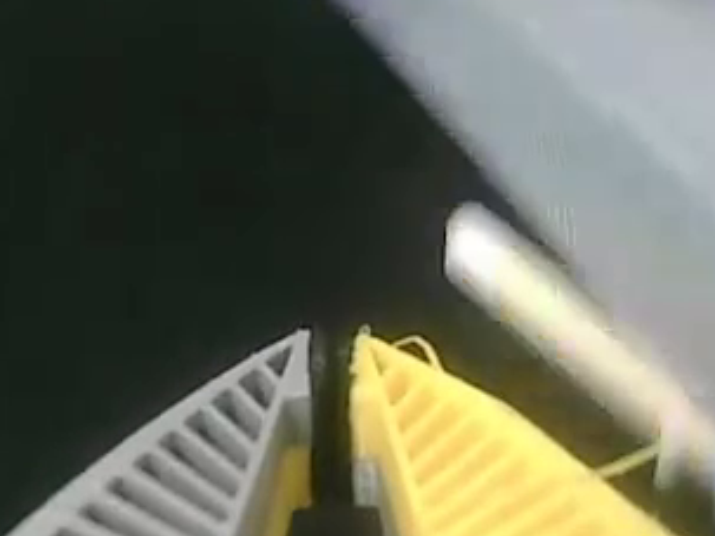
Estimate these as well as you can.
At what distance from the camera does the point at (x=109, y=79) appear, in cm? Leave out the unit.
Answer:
32.2
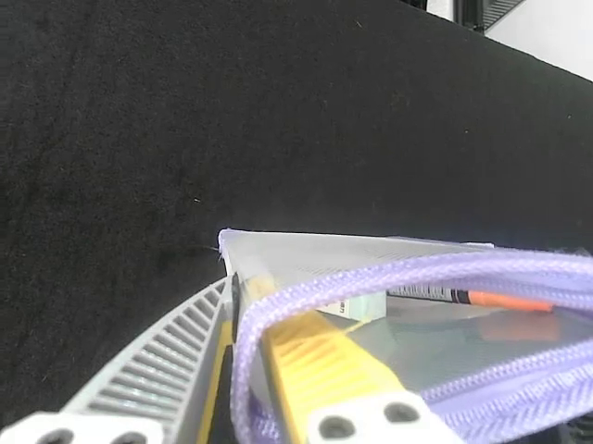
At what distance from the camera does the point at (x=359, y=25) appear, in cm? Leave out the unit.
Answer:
37.8
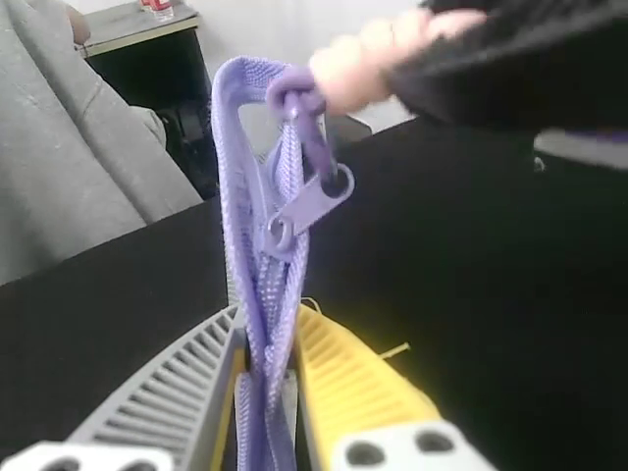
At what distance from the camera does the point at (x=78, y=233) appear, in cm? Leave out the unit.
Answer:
52.3
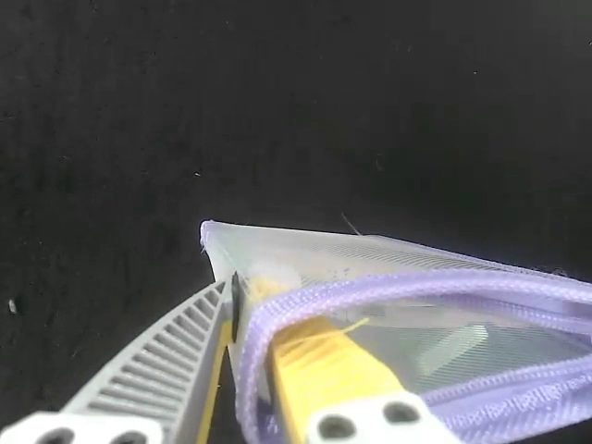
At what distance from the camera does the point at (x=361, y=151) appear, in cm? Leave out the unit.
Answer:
30.8
